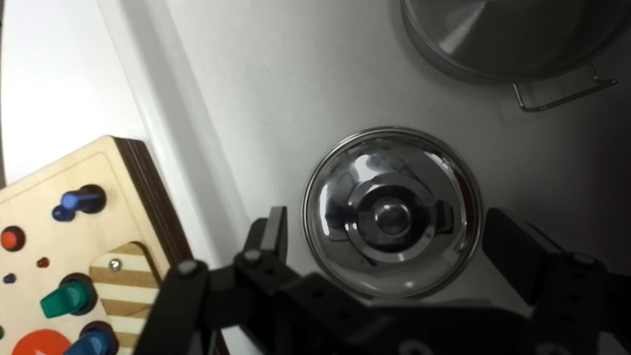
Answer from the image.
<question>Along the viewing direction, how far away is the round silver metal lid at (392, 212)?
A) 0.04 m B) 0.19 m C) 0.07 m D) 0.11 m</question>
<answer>B</answer>
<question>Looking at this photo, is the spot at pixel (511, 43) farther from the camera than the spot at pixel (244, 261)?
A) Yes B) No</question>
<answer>A</answer>
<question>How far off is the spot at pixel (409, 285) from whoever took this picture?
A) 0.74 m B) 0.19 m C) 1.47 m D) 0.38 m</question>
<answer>B</answer>
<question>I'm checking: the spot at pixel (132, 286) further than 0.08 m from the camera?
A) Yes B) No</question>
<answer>A</answer>
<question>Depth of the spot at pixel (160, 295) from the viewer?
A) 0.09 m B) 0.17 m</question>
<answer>A</answer>
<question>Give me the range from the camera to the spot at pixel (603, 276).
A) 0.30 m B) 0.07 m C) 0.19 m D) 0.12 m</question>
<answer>D</answer>
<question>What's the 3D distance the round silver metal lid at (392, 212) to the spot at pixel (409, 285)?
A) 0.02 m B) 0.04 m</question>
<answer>B</answer>
